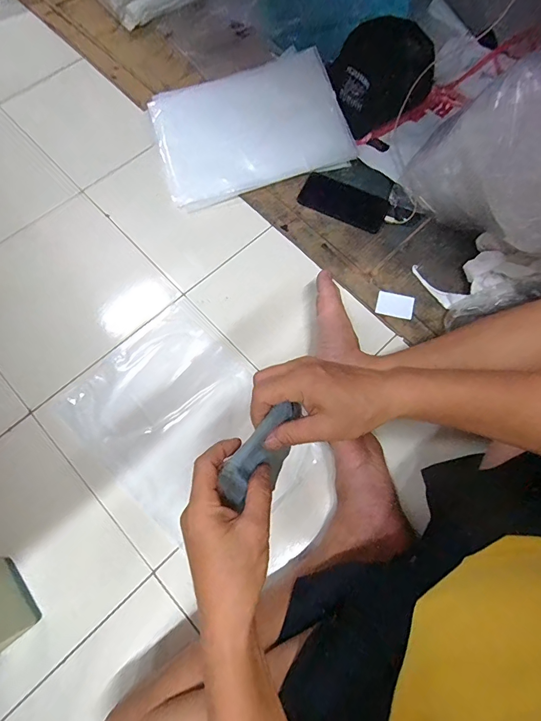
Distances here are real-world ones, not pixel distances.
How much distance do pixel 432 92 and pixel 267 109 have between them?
347 mm

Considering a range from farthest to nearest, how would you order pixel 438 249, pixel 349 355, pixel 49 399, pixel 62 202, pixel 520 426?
pixel 62 202, pixel 438 249, pixel 49 399, pixel 349 355, pixel 520 426

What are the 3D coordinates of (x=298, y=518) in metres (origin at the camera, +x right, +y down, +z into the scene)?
(0.045, 0.249, 0.601)

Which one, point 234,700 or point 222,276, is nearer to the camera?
point 234,700

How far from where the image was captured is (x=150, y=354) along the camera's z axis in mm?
617

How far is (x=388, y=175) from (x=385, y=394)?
58.7 cm

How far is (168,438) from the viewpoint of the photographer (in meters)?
0.592

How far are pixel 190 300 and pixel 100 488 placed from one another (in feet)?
1.067

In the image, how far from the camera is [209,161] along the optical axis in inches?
29.69

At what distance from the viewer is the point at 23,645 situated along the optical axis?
48.1cm

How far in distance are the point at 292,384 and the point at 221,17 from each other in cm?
99.4

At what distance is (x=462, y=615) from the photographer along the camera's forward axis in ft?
1.056

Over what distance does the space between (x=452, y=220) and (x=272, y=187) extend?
33.0 cm

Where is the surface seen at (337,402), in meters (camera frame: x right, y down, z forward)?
(0.055, 0.034, 0.313)

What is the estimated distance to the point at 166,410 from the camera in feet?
1.972

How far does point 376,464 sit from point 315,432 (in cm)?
24.6

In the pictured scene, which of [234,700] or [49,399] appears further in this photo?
[49,399]

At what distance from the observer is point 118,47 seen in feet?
2.819

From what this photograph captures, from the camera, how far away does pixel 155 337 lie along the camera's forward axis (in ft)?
2.064

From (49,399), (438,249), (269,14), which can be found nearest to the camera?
(49,399)

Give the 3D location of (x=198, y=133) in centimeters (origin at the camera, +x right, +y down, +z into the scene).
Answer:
(-14.4, -45.0, 75.8)

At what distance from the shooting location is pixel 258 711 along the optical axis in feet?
0.847

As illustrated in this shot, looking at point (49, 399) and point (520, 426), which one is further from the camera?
point (49, 399)
